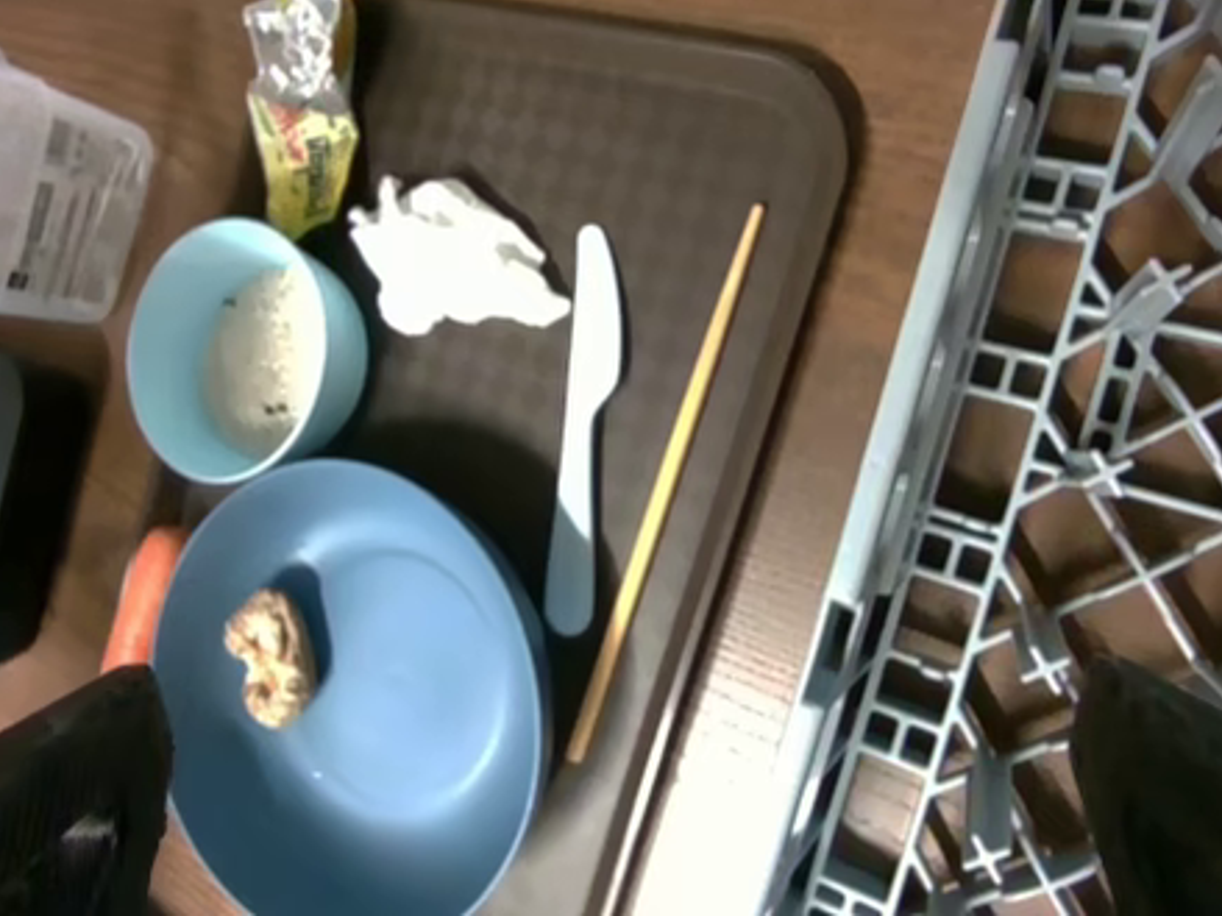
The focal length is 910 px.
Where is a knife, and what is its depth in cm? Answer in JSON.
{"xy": [597, 332], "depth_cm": 37.9}
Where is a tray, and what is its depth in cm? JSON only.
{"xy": [627, 126], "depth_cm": 38.6}
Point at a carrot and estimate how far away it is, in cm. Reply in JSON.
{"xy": [165, 541], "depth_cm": 44.3}
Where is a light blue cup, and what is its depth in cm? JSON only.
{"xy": [226, 251], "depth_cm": 42.2}
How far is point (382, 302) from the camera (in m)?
0.402
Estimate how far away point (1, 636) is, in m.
0.352
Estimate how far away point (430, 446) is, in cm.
41.2
